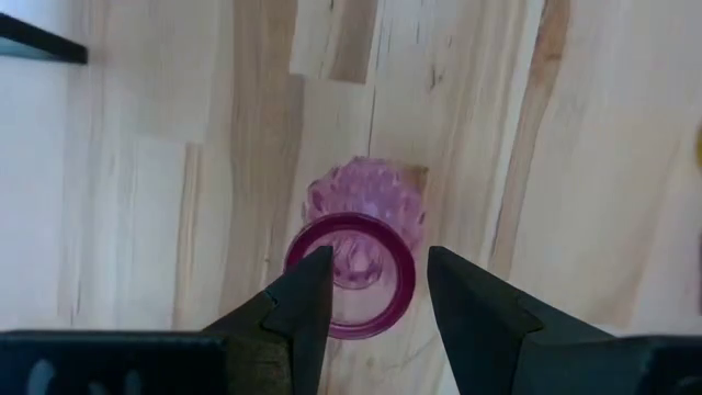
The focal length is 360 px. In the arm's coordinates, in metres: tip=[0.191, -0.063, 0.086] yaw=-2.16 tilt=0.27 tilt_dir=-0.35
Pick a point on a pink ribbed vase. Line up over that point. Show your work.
Pink ribbed vase: pixel (362, 192)
Where the gripper would land: (382, 218)
Error right in the image ≈ -0.011 m
Error up in the image ≈ 0.015 m
Image right, in the arm's axes = (cos(yaw), sin(yaw)) = (cos(-2.16), sin(-2.16)) = (-0.556, -0.831)
Image up, in the arm's axes = (-sin(yaw), cos(yaw)) = (0.831, -0.556)
Move = error right × image right + error up × image up = -0.011 × (-0.556, -0.831) + 0.015 × (0.831, -0.556) = (0.019, 0.001) m
Target = tip + move = (0.191, -0.063) + (0.019, 0.001) = (0.210, -0.062) m
Distance to move = √(0.019² + 0.001²) = 0.019 m
Lined up already (within 0.02 m)? 0.019 < 0.02, so yes
